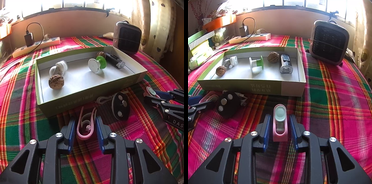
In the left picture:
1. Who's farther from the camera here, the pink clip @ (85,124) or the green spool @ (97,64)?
the green spool
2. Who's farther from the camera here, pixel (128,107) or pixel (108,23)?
pixel (108,23)
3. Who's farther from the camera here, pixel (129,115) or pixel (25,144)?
pixel (129,115)
